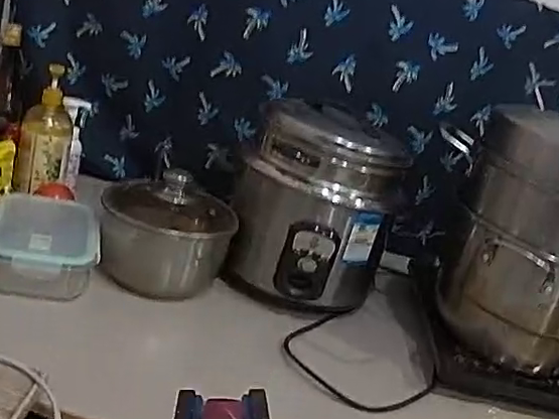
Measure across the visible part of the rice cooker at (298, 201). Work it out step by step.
Actual size ~ 21.8 cm
Edge pixels: (237, 182), (388, 229)
Apparent size = sqrt((388 - 237)**2 + (229 - 182)**2) = 158 px
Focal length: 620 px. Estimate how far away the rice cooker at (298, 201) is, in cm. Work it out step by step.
Distance from the camera = focal length * actual size / apparent size = 620 * 21.8 / 158 = 85.5 cm
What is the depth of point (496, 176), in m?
0.733
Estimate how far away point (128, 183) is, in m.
0.852
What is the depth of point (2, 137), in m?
0.869
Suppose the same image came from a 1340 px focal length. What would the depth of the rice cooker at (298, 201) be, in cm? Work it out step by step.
Distance from the camera = focal length * actual size / apparent size = 1340 * 21.8 / 158 = 184.9 cm
